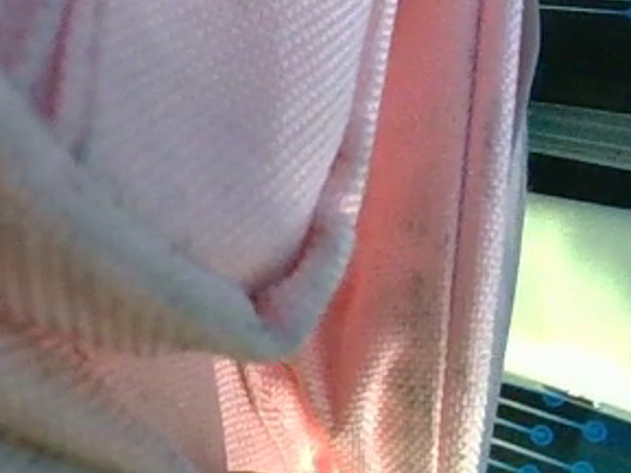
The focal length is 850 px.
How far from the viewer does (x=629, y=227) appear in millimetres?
587

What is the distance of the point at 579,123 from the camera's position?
0.859m

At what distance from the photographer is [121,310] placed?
6.5 centimetres

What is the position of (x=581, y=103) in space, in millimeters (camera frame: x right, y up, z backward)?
(250, 128, -857)

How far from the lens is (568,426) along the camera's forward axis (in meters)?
0.789

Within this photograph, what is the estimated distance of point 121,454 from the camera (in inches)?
2.41

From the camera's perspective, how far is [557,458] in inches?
30.70

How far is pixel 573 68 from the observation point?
0.806 meters

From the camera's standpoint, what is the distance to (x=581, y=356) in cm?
57.8

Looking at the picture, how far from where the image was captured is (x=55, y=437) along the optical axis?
58mm
